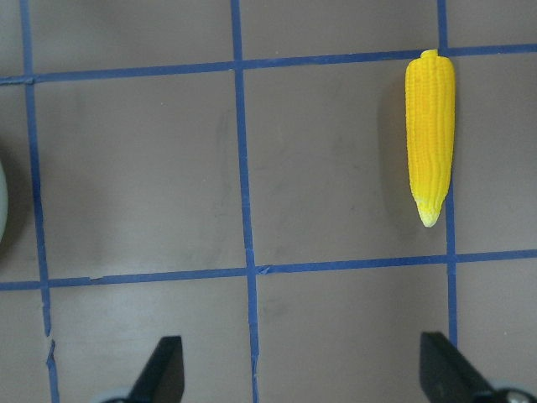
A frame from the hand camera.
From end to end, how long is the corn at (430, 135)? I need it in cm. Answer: 18.9 centimeters.
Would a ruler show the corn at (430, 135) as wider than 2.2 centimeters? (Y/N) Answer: Y.
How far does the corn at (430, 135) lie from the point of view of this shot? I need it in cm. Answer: 40.7 centimeters.
